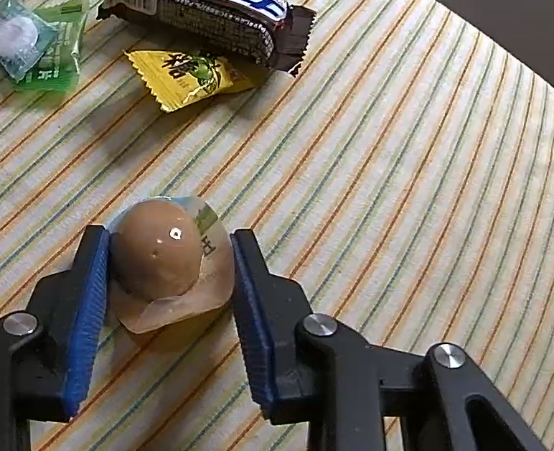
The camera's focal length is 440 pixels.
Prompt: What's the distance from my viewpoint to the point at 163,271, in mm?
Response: roughly 111 millimeters

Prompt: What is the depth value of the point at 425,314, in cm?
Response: roughly 14.2 centimeters

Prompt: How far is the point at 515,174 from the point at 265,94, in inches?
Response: roughly 4.5 inches

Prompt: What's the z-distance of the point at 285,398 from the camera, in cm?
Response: roughly 7.5 centimeters

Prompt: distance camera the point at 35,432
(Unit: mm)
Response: roughly 102 millimeters

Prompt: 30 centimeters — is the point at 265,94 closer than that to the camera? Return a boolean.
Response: true

